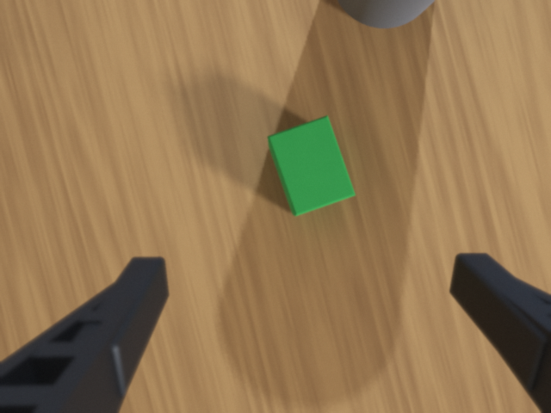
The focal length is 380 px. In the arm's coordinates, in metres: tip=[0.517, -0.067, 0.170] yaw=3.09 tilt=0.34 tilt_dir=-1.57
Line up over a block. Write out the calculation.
Block: pixel (310, 166)
Going straight down, the gripper lands at: (292, 238)
Offset right in the picture ≈ 0.006 m
Offset up in the picture ≈ 0.033 m
Picture right, in the arm's axes = (cos(yaw), sin(yaw)) = (cos(3.09), sin(3.09)) = (-0.999, 0.052)
Picture up, in the arm's axes = (-sin(yaw), cos(yaw)) = (-0.052, -0.999)
Move = offset right × picture right + offset up × picture up = 0.006 × (-0.999, 0.052) + 0.033 × (-0.052, -0.999) = (-0.008, -0.033) m
Target = tip + move = (0.517, -0.067) + (-0.008, -0.033) = (0.509, -0.100) m
Distance to move = √((-0.008)² + (-0.033)²) = 0.034 m
Lined up before moving (within 0.02 m)? 0.034 ≥ 0.02, so no
